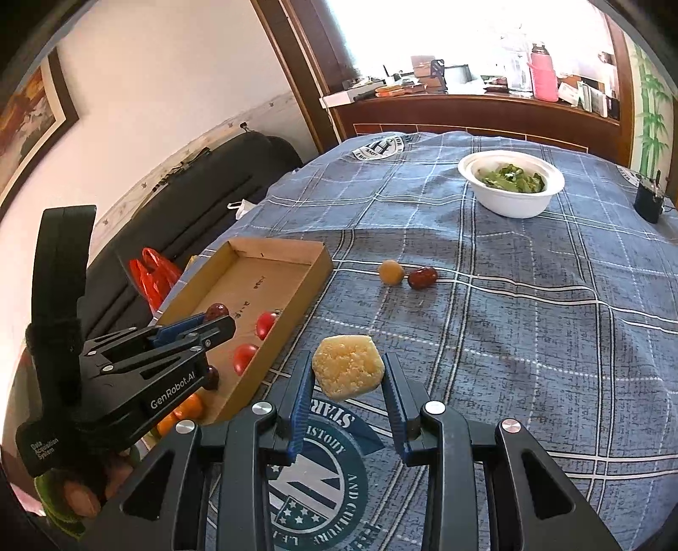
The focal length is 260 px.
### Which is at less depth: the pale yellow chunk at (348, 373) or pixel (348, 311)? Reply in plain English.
In the comparison between the pale yellow chunk at (348, 373) and pixel (348, 311), the closer to the camera is the pale yellow chunk at (348, 373).

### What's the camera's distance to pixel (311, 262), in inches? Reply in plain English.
The estimated depth of pixel (311, 262) from the camera is 13.0 in.

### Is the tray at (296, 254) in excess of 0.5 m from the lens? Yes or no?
No.

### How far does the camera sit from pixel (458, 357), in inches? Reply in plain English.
From where the picture was taken, pixel (458, 357) is about 7.7 in away.

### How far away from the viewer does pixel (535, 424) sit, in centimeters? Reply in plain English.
Measured from the camera, pixel (535, 424) is 13.5 cm away.

